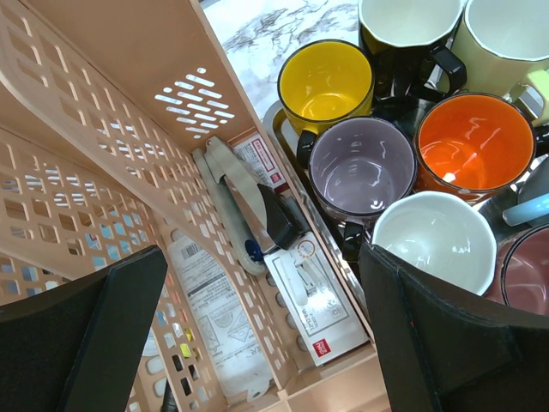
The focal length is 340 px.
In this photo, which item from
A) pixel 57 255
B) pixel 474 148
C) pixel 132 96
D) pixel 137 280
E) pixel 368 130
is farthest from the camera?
pixel 474 148

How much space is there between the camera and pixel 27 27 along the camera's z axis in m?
0.169

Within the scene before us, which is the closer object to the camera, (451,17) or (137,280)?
(137,280)

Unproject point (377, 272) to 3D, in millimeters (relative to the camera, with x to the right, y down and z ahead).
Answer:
(37, 23, 125)

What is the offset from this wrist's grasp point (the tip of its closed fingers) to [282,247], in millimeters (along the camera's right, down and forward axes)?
(12, 16, 161)

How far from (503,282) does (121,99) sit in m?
0.290

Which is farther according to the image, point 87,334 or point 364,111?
point 364,111

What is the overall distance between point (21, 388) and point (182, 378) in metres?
0.243

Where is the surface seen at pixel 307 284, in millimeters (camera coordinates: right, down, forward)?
(28, 68, 311)

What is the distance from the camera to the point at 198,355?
0.332 meters

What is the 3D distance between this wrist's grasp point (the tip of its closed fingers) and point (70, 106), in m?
0.124

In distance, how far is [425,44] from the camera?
0.877 feet

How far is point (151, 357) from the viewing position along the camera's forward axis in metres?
0.360

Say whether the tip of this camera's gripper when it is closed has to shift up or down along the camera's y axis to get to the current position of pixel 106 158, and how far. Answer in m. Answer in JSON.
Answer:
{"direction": "up", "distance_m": 0.046}

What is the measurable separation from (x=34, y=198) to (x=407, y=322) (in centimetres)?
24.9

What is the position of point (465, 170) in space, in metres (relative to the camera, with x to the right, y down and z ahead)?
(0.191, -0.041, 0.340)

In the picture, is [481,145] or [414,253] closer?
[414,253]

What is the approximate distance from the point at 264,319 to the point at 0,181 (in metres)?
0.224

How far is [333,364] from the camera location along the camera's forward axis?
0.906 ft

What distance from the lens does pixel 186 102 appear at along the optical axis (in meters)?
0.299

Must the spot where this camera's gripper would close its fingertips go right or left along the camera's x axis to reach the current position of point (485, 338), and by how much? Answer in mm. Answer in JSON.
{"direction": "right", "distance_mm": 45}

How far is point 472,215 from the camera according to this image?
0.230 m

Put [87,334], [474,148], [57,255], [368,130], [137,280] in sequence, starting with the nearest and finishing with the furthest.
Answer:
1. [87,334]
2. [137,280]
3. [57,255]
4. [368,130]
5. [474,148]

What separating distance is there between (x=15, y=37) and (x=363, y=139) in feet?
0.856

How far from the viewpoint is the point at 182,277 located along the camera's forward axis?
366 millimetres

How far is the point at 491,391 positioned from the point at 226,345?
30.5cm

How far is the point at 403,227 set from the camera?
0.872ft
